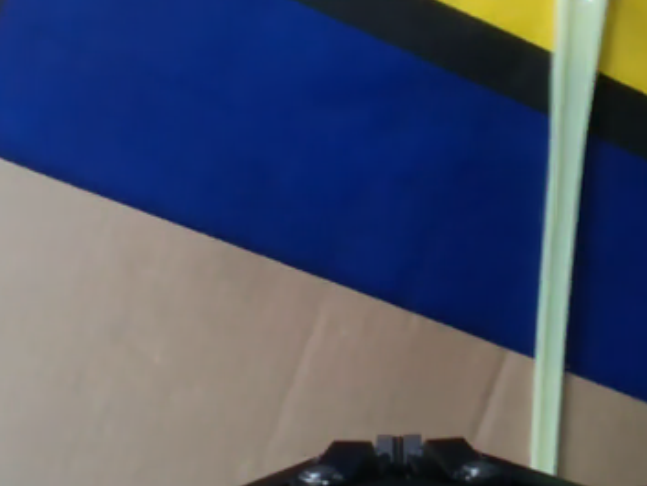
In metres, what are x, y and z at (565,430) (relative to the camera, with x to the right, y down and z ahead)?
(0.108, 0.084, 0.365)

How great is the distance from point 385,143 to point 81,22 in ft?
0.449

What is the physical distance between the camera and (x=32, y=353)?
0.369 metres

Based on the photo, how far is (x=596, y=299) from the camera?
0.364m

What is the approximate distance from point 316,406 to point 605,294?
0.455 ft

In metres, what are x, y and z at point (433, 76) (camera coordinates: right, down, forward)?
(0.048, -0.073, 0.358)

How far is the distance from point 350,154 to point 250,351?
0.315ft

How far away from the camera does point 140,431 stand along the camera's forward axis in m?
0.371

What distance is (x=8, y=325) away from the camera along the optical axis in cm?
36.8

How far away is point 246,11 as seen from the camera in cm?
35.7

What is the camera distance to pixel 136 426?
370mm

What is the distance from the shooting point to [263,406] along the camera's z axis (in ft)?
1.209

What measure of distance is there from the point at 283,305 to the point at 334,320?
2.3cm

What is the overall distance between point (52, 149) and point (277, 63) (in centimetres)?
10.1

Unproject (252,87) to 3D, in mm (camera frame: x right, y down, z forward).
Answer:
(-31, -67, 360)

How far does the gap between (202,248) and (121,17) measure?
0.103 m

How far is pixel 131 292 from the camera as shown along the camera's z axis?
366 millimetres

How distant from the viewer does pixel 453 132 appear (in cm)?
36.0
